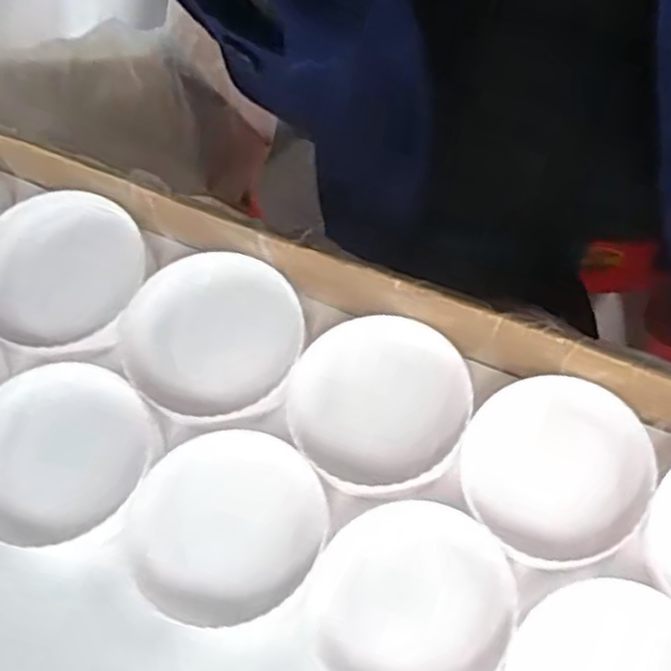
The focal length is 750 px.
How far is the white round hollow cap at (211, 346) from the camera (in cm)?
33.0
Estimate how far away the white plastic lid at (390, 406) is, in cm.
32.0
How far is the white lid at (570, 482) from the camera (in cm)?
30.6
